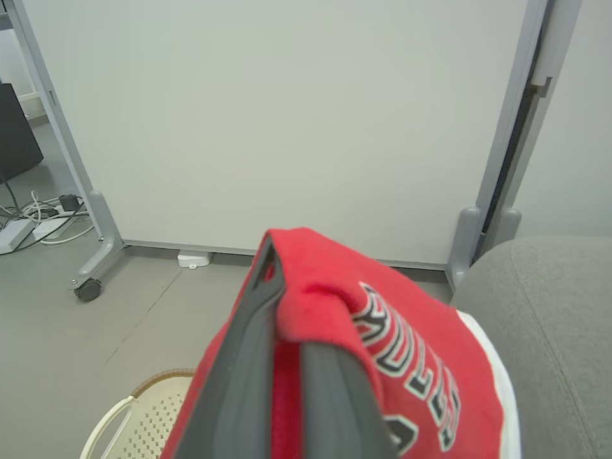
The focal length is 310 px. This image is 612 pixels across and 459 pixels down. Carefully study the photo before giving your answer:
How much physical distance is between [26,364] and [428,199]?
3.193 ft

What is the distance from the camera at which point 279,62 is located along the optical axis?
0.589 meters

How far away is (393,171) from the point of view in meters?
0.674

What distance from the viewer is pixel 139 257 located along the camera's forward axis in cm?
96.9

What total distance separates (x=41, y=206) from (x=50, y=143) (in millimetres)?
1263

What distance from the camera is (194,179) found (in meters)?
0.764

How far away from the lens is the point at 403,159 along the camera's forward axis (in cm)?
65.8

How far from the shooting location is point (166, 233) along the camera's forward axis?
0.878 metres

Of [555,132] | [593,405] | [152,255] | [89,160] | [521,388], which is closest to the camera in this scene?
[593,405]

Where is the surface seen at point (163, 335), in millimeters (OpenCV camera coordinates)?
(-337, 249, 718)

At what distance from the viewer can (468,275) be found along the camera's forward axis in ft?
1.578

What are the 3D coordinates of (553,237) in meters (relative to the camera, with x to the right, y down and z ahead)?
(0.335, 0.011, 0.430)

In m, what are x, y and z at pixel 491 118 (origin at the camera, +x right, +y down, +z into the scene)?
(0.346, -0.208, 0.588)

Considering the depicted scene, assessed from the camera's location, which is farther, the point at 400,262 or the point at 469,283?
the point at 400,262

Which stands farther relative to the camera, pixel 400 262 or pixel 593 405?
pixel 400 262

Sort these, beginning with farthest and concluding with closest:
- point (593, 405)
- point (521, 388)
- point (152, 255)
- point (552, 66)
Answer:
point (152, 255)
point (552, 66)
point (521, 388)
point (593, 405)

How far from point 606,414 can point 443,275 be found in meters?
0.675

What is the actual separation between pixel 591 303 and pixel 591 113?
43.5cm

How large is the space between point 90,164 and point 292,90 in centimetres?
58.2

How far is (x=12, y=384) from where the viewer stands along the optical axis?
0.610 m

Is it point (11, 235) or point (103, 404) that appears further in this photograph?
point (11, 235)

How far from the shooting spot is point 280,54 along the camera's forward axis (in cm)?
58.2

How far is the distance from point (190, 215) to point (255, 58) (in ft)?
1.421
